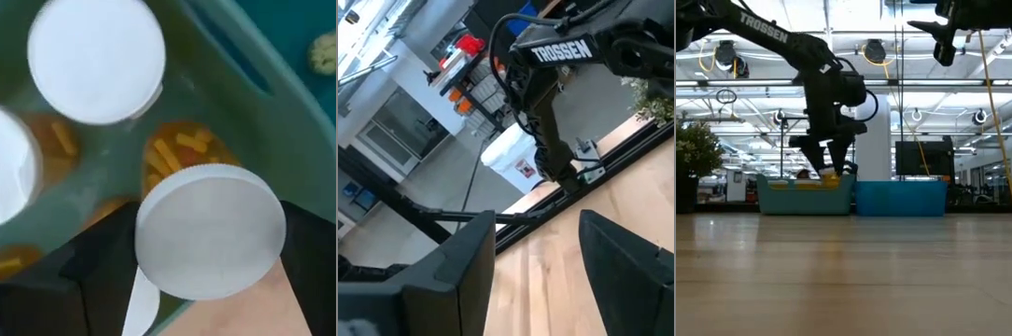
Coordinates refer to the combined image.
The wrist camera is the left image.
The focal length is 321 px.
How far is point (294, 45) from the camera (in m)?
0.17
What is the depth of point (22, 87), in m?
0.16
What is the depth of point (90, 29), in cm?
10.1
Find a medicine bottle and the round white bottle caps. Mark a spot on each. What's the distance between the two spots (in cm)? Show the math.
Medicine bottle: pixel (208, 231), depth ≈ 9.1 cm
Round white bottle caps: pixel (96, 51), depth ≈ 10.3 cm
Difference across the image ≈ 6.5 cm
Depth difference = 10.3 − 9.1 = 1.2 cm
Straight-line distance = √(difference across the image² + depth difference²) = √(6.5² + 1.2²) = 6.6 cm
